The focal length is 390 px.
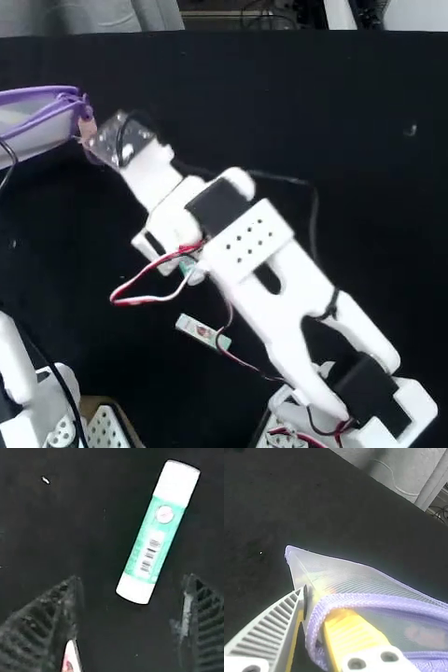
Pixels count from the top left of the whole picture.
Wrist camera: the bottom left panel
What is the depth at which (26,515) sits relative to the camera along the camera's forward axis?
23.8 cm

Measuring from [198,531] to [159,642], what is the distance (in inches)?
2.91

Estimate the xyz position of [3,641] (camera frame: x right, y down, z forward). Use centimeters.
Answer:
(-2.8, 2.1, 10.3)

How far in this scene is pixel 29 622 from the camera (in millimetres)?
111

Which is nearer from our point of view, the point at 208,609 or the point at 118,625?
the point at 208,609

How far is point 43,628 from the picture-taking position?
109 mm

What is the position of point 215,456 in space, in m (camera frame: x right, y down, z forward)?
(0.061, -0.061, 0.232)

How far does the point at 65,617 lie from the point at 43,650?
0.065 feet

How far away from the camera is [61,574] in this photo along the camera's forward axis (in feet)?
0.803

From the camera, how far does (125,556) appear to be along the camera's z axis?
0.243 m

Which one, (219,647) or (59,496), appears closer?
(219,647)

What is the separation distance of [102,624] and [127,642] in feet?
0.064

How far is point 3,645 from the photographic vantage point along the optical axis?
10.2 centimetres

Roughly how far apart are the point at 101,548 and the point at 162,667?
84 millimetres

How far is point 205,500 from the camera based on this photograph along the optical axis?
0.237 meters

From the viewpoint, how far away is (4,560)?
0.797 ft

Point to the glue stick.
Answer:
(156, 532)
